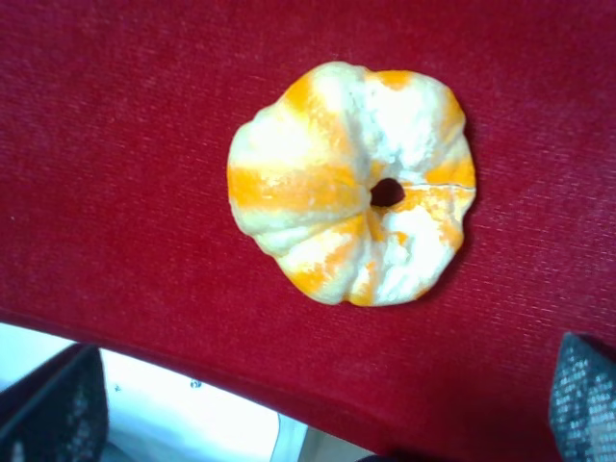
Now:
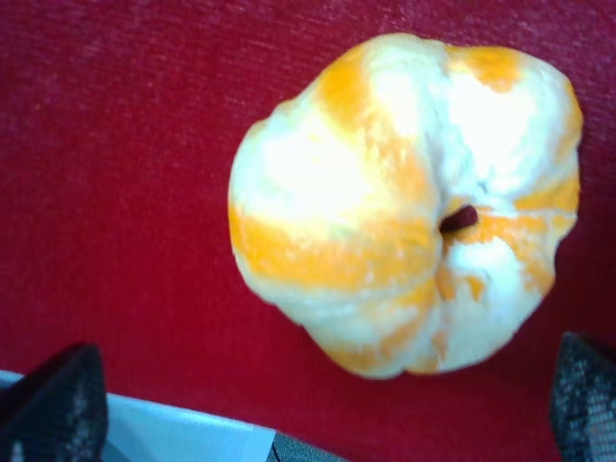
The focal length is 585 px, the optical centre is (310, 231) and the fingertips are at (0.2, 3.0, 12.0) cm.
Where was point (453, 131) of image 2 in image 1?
[368, 114]
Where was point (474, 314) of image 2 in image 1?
[401, 256]
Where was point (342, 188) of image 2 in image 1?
[294, 144]
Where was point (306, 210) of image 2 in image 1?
[271, 158]
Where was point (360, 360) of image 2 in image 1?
[314, 278]
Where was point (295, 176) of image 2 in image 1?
[266, 139]
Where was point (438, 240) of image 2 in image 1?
[364, 188]
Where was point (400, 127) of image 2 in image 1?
[330, 106]
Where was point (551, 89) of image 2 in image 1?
[432, 90]
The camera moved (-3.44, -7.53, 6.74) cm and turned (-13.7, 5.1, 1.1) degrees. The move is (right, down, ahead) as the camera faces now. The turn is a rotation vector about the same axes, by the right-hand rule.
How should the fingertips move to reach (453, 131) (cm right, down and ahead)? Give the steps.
Same point in image 1: (368, 114)
Lens distortion: small
Corrected for the turn = (368, 114) rotated by (13.7, -5.1, -1.1) degrees = (314, -42)
Disparity in y = -42 − 131 = -173 px
Pixels from centre = -42 − 231 = -273 px
Depth = (focal length × move down − pixels from centre × move ahead) ÷ disparity = (585 × (-7.53) − (-273) × 6.74) ÷ (-173) = (-4405.05 − (-1840.02)) ÷ (-173) = -2565.03 ÷ (-173) = 14.8 cm
Right of the camera = (x − centre x) × depth ÷ focal length = (453 − 310) × 14.8 ÷ 585 = 3.6 cm
Down from the camera = (y − centre y) × depth ÷ focal length = (131 − 231) × 14.8 ÷ 585 = -2.5 cm
From the fingertips = (right, down, depth) − fingertips = (3.6, -2.5, 14.8) − (0.2, 3.0, 12.0) = (3.4, -5.5, 2.8) cm
If I closed now, would that point be between the fingertips? no
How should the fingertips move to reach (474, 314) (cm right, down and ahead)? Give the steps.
Same point in image 1: (401, 256)
Lens distortion: small
Corrected for the turn = (401, 256) rotated by (13.7, -5.1, -1.1) degrees = (348, 114)
Disparity in y = 114 − 314 = -200 px
Pixels from centre = 114 − 231 = -117 px
Depth = (focal length × move down − pixels from centre × move ahead) ÷ disparity = (585 × (-7.53) − (-117) × 6.74) ÷ (-200) = (-4405.05 − (-788.58)) ÷ (-200) = -3616.47 ÷ (-200) = 18.1 cm
Right of the camera = (x − centre x) × depth ÷ focal length = (474 − 310) × 18.1 ÷ 585 = 5.1 cm
Down from the camera = (y − centre y) × depth ÷ focal length = (314 − 231) × 18.1 ÷ 585 = 2.6 cm
From the fingertips = (right, down, depth) − fingertips = (5.1, 2.6, 18.1) − (0.2, 3.0, 12.0) = (4.9, -0.4, 6.1) cm
If I closed now, would that point be between the fingertips? no
